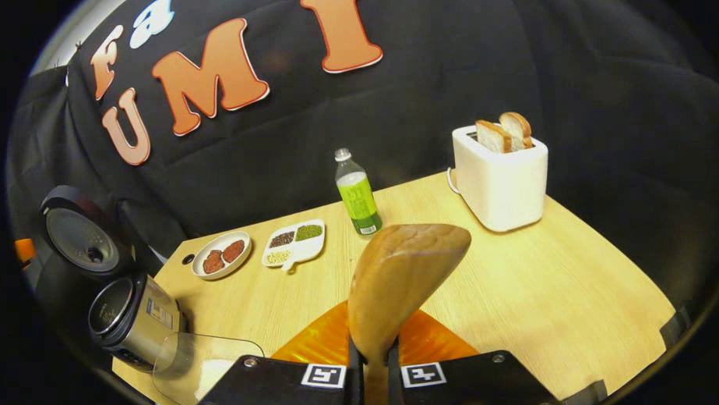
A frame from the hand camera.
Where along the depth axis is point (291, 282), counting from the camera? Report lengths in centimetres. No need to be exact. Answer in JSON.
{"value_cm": 47}

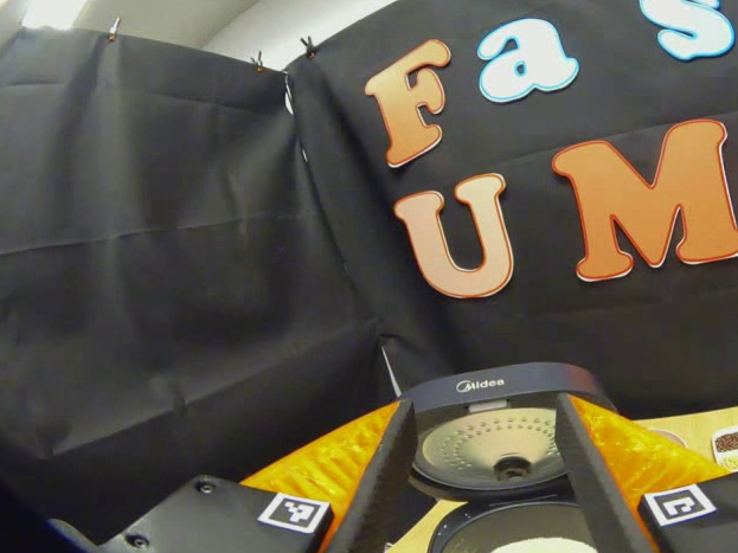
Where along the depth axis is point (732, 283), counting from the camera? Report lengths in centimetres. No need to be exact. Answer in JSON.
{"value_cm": 46}

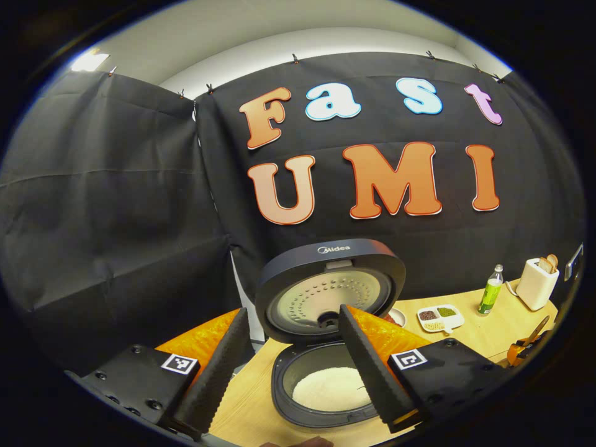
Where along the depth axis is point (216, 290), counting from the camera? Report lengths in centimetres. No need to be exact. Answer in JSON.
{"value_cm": 92}

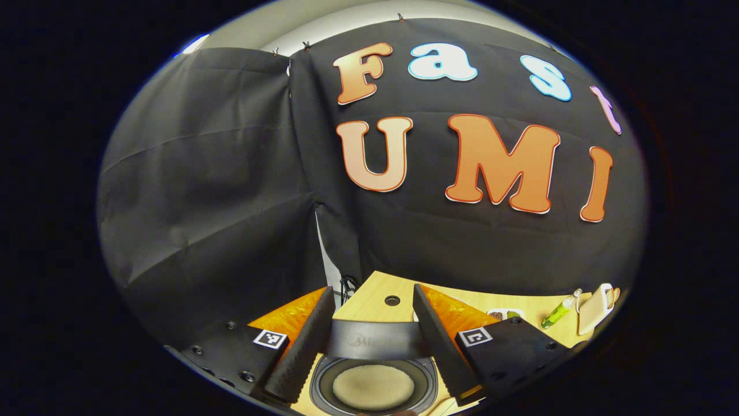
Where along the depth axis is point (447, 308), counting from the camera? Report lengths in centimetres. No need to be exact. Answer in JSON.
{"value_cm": 10}

